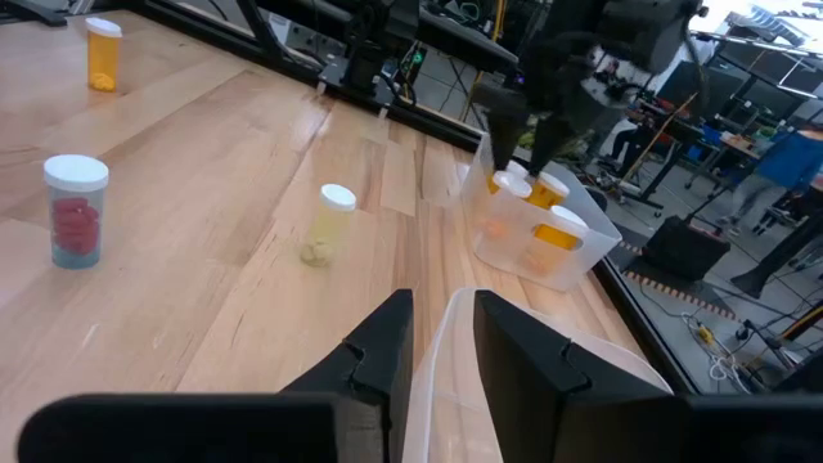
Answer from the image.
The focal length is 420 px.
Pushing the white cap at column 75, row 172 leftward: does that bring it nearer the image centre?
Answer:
no
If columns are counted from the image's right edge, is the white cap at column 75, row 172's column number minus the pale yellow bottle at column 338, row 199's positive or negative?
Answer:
positive
